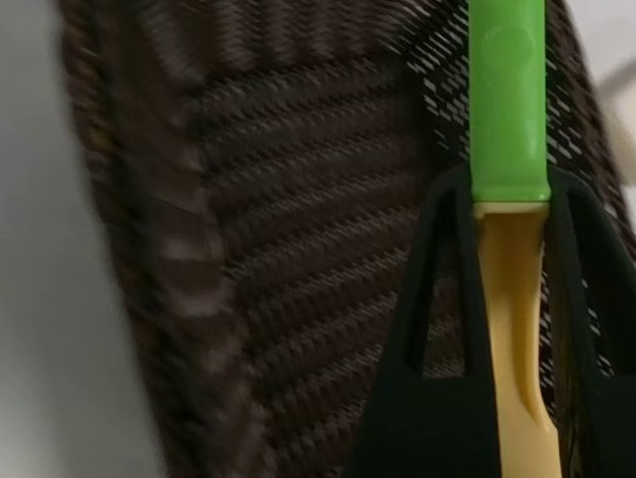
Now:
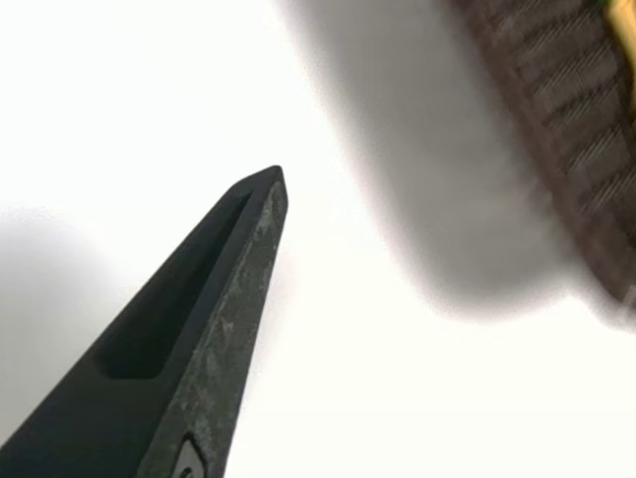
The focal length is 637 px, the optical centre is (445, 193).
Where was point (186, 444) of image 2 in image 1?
on the gripper
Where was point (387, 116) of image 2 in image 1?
[51, 375]
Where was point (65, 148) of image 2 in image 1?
out of view
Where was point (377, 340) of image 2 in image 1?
out of view
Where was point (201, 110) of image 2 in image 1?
out of view
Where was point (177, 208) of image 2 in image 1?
out of view
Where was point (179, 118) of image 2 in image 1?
out of view
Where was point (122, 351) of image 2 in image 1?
on the gripper
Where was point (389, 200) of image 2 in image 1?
out of view
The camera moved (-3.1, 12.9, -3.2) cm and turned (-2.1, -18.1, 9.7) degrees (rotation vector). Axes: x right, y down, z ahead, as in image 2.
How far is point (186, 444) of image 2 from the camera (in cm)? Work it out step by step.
In image 1: it moves with the camera, so can't triangulate
Depth by eye: about 7.5 cm
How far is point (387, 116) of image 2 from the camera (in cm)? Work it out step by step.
In image 1: (51, 375)
Lens distortion: small
With the camera's turn undone = (51, 375) rotated by (2.1, 18.1, -9.7) degrees = (320, 370)
Shift in y = 370 - 116 = 254 px
Pixels from centre = 370 - 193 = 177 px
Depth = (focal length * move down - pixels from centre * move ahead) / shift = (637 * 12.9 - 177 * (-3.2)) / 254 = (8217.3 - (-566.4)) / 254 = 8783.7 / 254 = 34.6 cm
